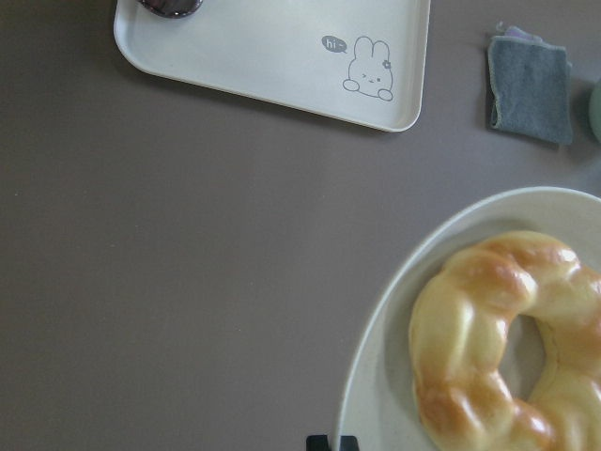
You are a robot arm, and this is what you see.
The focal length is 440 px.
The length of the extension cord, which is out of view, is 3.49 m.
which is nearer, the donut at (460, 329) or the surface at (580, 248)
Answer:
The donut at (460, 329).
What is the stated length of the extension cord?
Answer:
The stated length of the extension cord is 3.49 m.
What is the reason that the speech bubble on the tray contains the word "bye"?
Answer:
The speech bubble does not contain the word "bye"; it reads "hi".
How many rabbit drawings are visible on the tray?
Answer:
One rabbit drawing
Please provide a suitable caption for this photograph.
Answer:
A golden, ring-shaped item rests in a pale dish near a decorated tray and a folded cloth.
